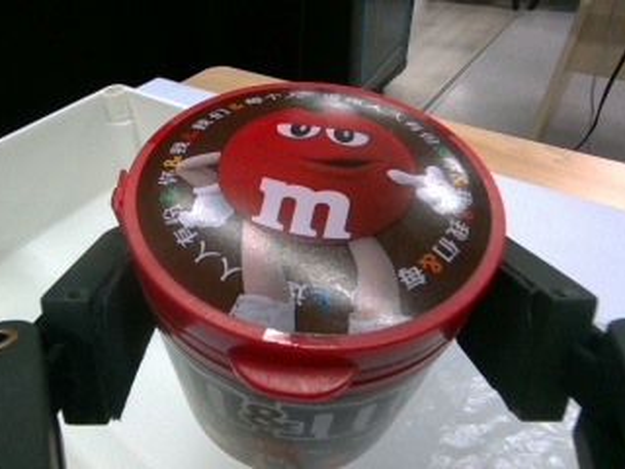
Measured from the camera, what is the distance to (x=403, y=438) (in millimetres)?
207

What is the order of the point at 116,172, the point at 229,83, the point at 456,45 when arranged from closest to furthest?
the point at 116,172, the point at 229,83, the point at 456,45

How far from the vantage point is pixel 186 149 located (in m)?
0.079

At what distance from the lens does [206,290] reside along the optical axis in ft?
0.200

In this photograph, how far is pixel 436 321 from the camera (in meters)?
0.062

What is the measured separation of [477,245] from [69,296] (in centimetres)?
6.7

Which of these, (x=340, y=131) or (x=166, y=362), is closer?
(x=340, y=131)

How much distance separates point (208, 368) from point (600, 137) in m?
1.897

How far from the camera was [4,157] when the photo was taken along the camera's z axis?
269 millimetres

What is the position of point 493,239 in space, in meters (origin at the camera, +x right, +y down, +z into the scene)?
(0.030, 0.001, 0.074)

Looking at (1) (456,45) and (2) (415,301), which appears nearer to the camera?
(2) (415,301)

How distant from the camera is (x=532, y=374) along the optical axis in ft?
0.251

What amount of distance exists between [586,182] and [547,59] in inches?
80.65

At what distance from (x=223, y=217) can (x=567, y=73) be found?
5.056 feet

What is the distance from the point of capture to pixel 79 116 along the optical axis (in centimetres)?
30.3

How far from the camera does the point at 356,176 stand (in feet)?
0.255

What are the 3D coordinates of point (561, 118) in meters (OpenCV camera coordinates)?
(0.935, -0.439, 1.683)

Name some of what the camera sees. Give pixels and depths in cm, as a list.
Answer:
- round red-lidded candy tub (311, 264): 6.6 cm
